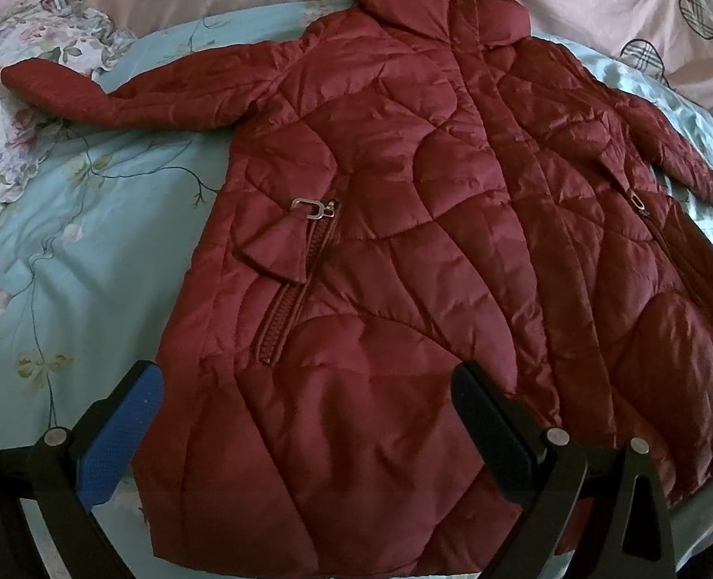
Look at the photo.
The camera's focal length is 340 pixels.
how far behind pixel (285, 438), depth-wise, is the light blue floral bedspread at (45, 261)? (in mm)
The gap is 85 millimetres.
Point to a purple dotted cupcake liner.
This image doesn't seem to have a purple dotted cupcake liner in it.
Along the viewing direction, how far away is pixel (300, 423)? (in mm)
147 millimetres.
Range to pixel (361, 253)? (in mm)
Depth: 216 millimetres.
